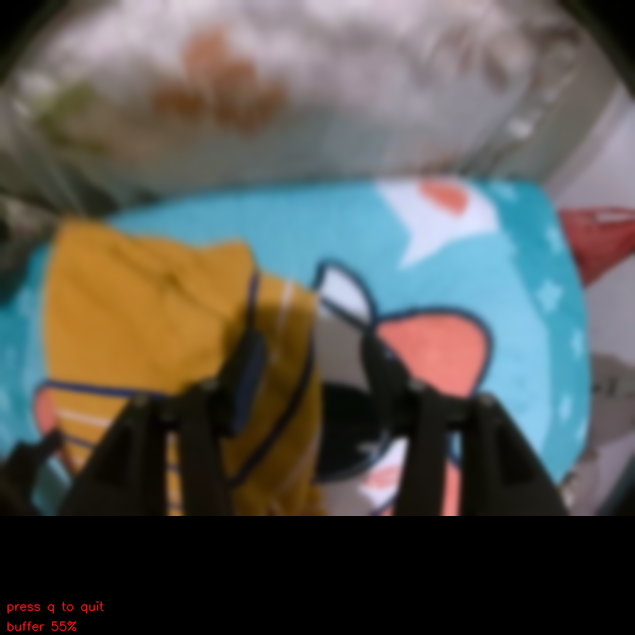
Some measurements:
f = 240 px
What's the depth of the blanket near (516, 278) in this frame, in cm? 16.8
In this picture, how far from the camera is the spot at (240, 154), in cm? 16.4
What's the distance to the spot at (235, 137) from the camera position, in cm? 14.5
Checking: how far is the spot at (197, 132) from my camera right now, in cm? 13.2
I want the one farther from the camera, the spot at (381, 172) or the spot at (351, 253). spot at (381, 172)
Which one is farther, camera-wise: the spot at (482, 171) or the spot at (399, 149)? spot at (482, 171)
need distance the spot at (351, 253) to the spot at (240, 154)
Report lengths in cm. 11.2
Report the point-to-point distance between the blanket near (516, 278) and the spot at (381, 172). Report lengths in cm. 16.3
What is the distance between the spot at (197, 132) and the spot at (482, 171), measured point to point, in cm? 29.4
